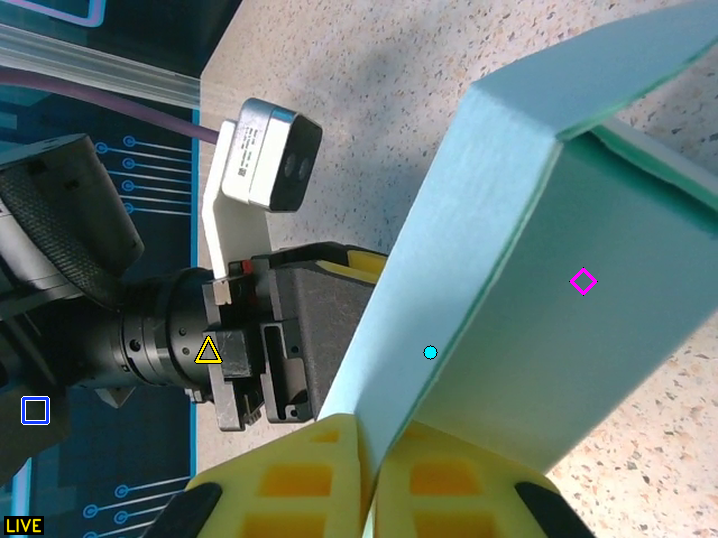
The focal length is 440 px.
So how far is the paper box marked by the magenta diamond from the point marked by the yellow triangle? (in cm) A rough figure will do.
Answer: ~14 cm
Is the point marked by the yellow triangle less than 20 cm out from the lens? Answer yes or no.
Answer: yes
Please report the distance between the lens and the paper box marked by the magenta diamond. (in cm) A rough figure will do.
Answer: ~8 cm
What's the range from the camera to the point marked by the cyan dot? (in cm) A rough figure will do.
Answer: ~7 cm
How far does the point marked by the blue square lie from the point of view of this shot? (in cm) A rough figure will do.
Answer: ~19 cm
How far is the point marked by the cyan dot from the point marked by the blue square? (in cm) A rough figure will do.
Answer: ~20 cm
